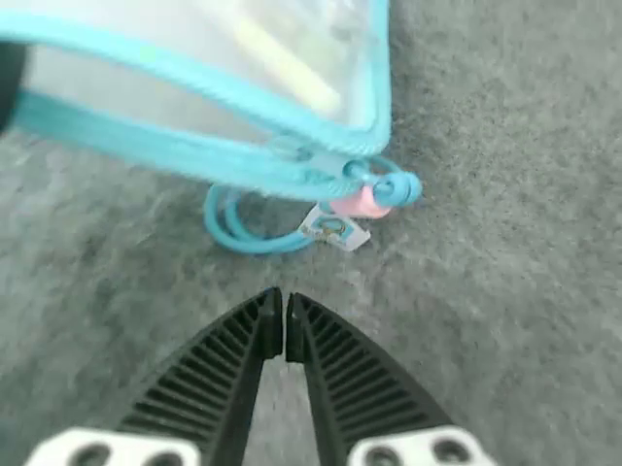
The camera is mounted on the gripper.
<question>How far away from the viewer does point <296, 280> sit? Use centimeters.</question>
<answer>Roughly 22.1 centimeters</answer>
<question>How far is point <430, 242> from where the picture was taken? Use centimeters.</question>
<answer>Roughly 22.9 centimeters</answer>
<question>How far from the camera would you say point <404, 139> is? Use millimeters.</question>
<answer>Roughly 246 millimeters</answer>
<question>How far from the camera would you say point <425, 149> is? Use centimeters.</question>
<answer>Roughly 24.5 centimeters</answer>
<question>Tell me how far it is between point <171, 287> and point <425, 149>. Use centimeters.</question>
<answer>Roughly 15.4 centimeters</answer>
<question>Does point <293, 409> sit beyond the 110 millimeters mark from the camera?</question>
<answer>Yes</answer>
